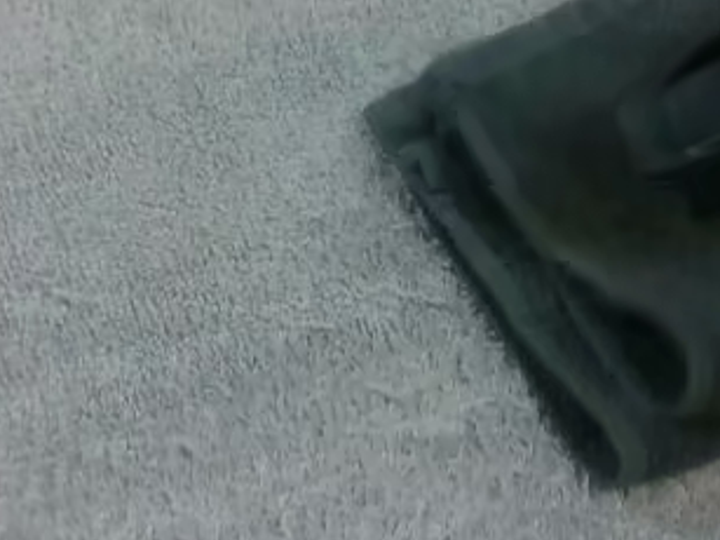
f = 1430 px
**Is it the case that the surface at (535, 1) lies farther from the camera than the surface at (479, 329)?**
Yes.

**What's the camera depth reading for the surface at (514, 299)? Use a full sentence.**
The camera's distance to the surface at (514, 299) comes out to 40.2 cm.

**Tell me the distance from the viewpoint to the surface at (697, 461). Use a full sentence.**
The distance between the lens and the surface at (697, 461) is 39.2 cm.

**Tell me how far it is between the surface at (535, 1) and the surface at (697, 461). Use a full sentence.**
From the surface at (535, 1) to the surface at (697, 461) it is 16.8 cm.

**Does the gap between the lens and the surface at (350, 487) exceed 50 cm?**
No.

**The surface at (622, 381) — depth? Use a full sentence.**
The camera sees the surface at (622, 381) at a depth of 39.0 cm.

